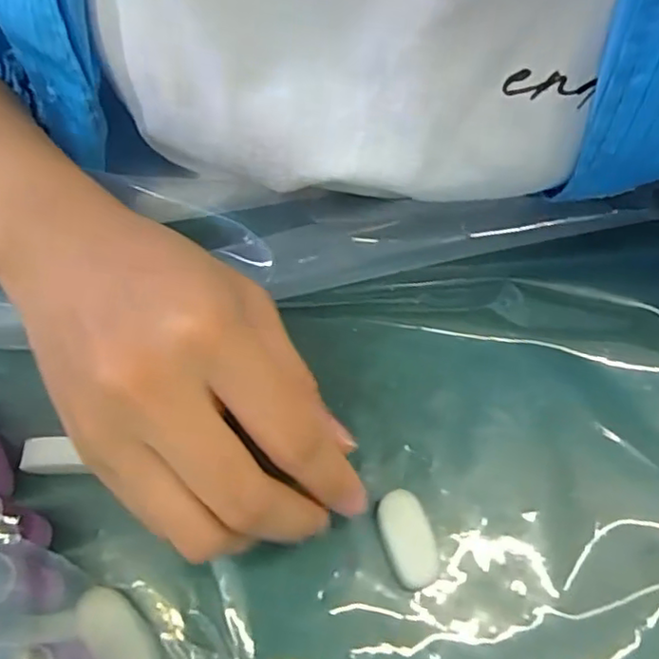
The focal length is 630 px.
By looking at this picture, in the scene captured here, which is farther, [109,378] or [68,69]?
[68,69]

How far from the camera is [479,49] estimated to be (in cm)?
18.3

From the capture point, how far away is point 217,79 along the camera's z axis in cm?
20.4

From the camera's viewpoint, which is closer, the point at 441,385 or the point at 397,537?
the point at 397,537

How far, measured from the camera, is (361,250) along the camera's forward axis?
267 mm

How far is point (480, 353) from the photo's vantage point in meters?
0.26

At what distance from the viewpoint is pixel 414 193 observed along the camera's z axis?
22.3 centimetres

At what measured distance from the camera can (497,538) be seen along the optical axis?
22.9cm

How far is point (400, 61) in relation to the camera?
0.618 feet

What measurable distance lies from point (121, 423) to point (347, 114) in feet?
0.39

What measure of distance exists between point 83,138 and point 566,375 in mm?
232

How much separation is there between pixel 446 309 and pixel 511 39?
111 millimetres

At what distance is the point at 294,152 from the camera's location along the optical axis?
0.21 metres

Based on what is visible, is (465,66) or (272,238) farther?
(272,238)

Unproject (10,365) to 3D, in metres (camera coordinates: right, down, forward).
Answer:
(-0.130, 0.014, 0.254)

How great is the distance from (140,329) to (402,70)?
4.31 inches

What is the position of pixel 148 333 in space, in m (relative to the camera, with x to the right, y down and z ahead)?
(-0.050, 0.001, 0.172)

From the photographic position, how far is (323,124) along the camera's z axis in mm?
205

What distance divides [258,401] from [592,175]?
0.14m

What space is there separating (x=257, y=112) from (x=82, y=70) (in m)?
0.08

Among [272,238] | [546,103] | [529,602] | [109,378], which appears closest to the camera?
[109,378]

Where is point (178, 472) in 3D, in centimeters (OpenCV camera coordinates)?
(-4.3, 4.0, 17.6)

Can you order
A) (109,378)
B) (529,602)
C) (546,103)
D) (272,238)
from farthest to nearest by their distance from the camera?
(272,238) → (529,602) → (546,103) → (109,378)
